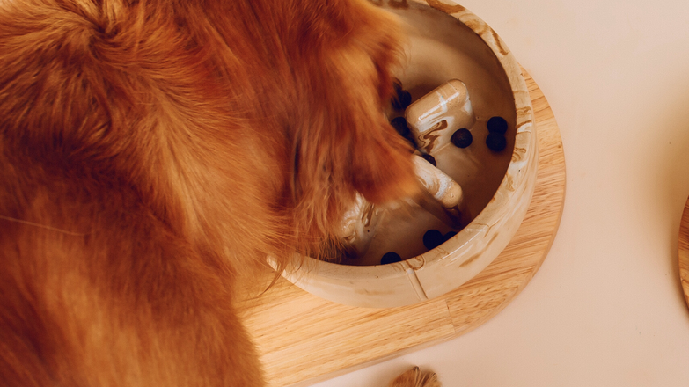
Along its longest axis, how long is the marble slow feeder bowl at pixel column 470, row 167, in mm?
177 mm
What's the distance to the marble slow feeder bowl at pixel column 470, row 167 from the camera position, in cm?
60.0 cm
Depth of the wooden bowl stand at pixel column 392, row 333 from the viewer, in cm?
61.4 cm
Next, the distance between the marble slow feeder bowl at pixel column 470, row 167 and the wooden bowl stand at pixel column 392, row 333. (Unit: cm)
12.0 cm
